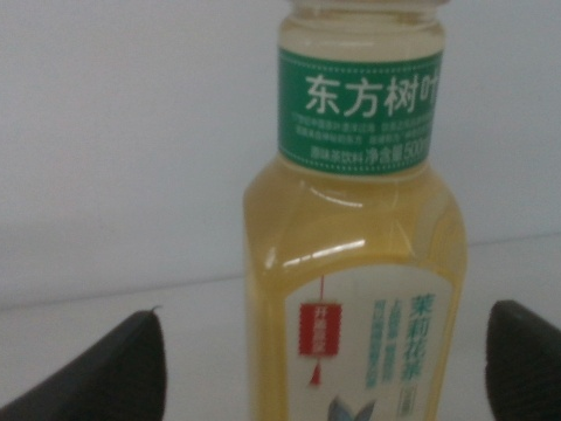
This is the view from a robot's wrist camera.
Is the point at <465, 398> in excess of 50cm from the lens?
no
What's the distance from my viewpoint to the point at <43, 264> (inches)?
approximately 12.3in
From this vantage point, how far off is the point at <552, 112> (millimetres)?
approximately 327mm
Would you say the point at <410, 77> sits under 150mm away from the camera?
no
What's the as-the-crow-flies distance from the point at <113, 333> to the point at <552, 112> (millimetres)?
approximately 313mm
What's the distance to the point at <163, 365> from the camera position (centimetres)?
approximately 12.0cm
